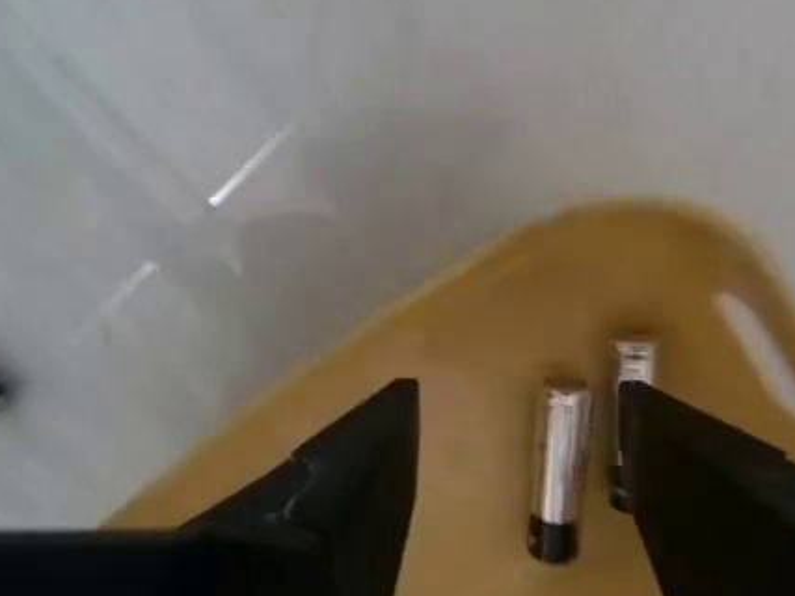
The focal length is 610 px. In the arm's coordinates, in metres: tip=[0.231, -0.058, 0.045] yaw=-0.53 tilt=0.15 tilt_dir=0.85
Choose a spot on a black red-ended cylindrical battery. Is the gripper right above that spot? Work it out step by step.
Black red-ended cylindrical battery: pixel (563, 408)
Going straight down, the gripper lands at: (493, 324)
Gap right in the image ≈ 0.016 m
Gap up in the image ≈ -0.018 m
Image right, in the arm's axes = (cos(yaw), sin(yaw)) = (cos(-0.53), sin(-0.53)) = (0.863, -0.506)
Image up, in the arm's axes = (-sin(yaw), cos(yaw)) = (0.506, 0.863)
Move = gap right × image right + gap up × image up = 0.016 × (0.863, -0.506) + (-0.018) × (0.506, 0.863) = (0.005, -0.024) m
Target = tip + move = (0.231, -0.058) + (0.005, -0.024) = (0.236, -0.082) m
Length of the move = √(0.005² + (-0.024)²) = 0.025 m
Lined up (within 0.02 m)? 0.025 ≥ 0.02, so no
